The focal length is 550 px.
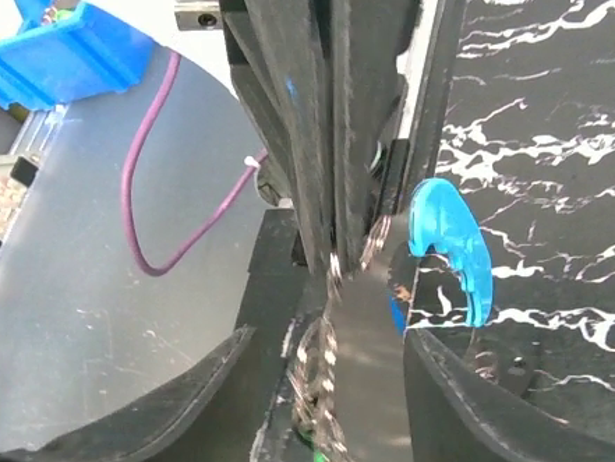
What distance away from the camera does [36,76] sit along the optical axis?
73.6 cm

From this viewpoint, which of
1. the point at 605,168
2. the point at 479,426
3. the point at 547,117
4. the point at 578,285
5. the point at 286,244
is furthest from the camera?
the point at 286,244

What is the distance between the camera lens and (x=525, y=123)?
436 millimetres

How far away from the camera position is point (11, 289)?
636 mm

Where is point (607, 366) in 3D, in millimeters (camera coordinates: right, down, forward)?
(186, 84, 323)

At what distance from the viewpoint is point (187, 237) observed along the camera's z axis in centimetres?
54.6

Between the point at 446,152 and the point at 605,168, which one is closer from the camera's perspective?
the point at 605,168

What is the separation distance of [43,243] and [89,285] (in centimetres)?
11.7

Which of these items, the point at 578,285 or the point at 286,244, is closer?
the point at 578,285

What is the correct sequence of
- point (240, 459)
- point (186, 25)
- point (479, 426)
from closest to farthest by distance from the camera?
point (479, 426), point (240, 459), point (186, 25)

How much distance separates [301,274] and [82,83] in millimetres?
454

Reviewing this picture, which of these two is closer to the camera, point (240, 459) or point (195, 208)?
point (240, 459)

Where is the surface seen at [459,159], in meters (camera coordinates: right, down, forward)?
(0.125, -0.058, 0.447)

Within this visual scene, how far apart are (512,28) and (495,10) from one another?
3.1 centimetres

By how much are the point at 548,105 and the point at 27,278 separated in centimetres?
57.1

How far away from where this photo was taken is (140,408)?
0.291 feet

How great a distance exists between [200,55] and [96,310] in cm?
28.9

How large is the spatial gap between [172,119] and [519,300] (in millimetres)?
455

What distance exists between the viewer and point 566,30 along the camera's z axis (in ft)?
1.521

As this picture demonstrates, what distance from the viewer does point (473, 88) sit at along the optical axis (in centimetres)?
47.8

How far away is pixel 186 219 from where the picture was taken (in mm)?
560

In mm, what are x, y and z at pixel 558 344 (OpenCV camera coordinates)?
(164, 73, 343)

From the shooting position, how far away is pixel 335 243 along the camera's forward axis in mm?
145
